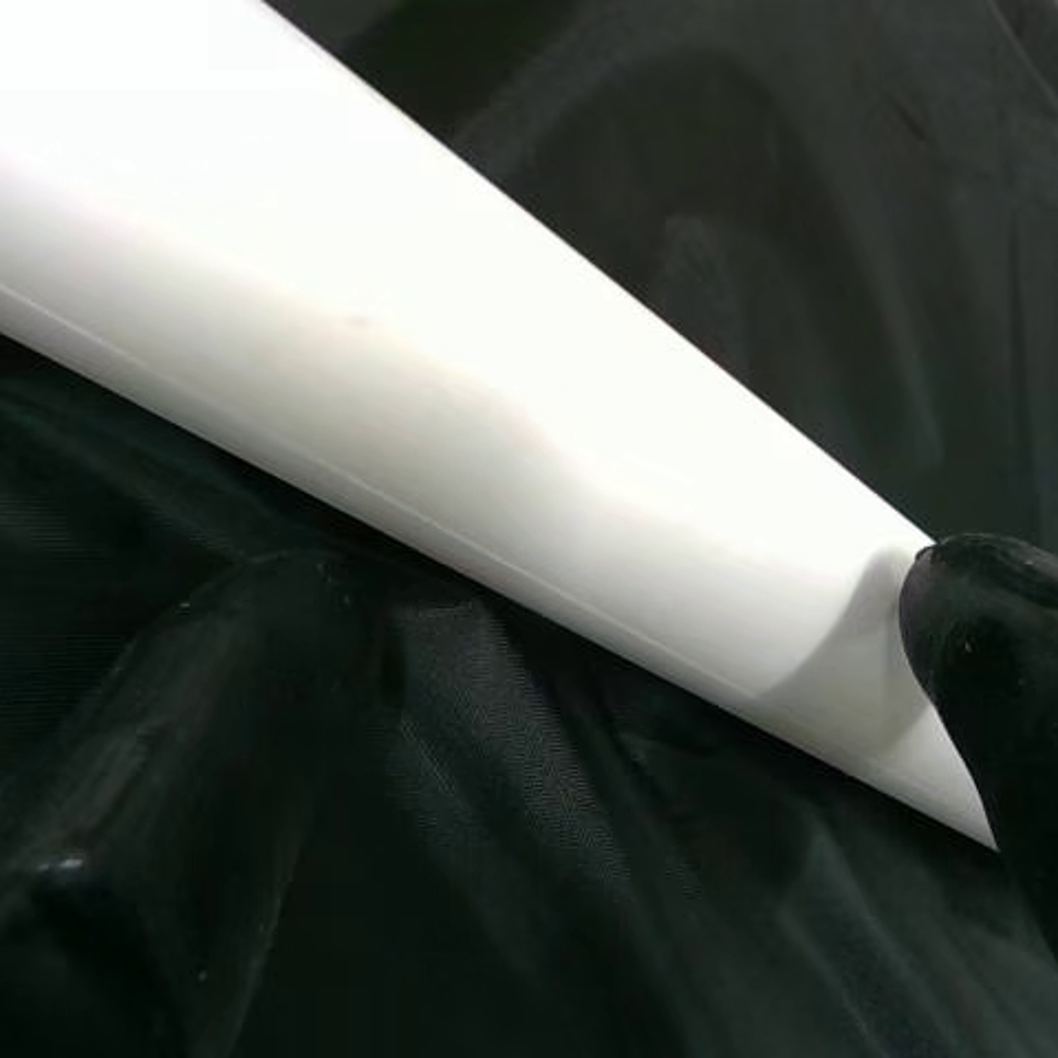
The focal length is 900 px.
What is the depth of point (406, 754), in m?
0.10
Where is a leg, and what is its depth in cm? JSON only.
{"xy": [406, 378], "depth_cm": 8.3}
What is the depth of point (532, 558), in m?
0.10
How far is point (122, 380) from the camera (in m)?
0.08
